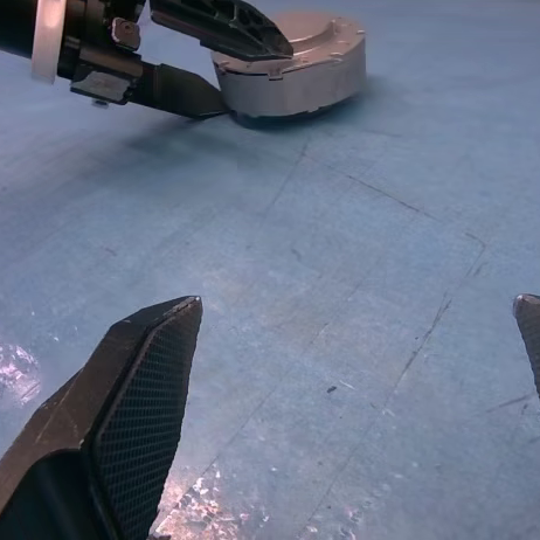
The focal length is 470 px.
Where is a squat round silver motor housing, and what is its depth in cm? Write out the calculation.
Pixel: (326, 71)
Edges: (218, 82), (363, 46)
Size in pixels = sqrt((363 - 218)^2 + (82 - 46)^2) = 149 px
Actual size: about 8.6 cm
Distance from the camera = focal length * actual size / size in pixels = 470 * 8.6 / 149 = 27.1 cm
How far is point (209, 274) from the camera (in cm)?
20.2
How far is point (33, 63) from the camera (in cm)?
20.9
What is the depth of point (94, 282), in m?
0.207
